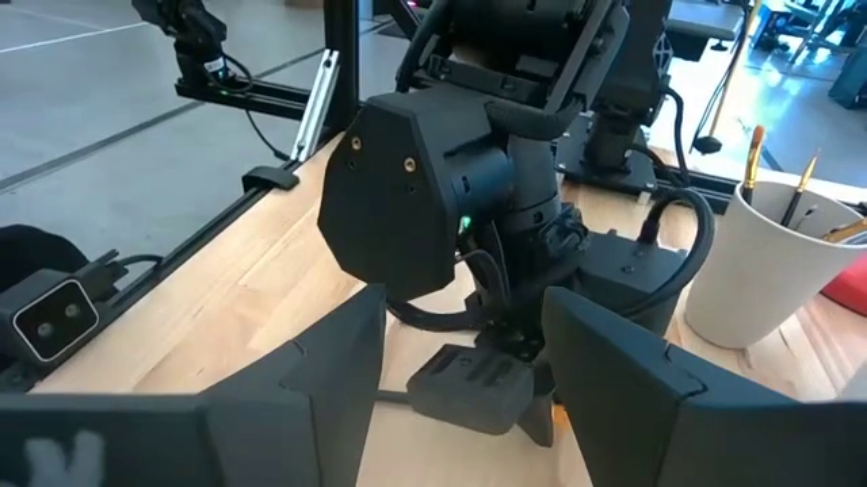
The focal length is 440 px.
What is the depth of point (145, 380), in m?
0.29
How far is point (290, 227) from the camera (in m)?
0.44
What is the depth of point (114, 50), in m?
3.17
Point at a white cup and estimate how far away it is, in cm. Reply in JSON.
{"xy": [772, 264], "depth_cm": 30.2}
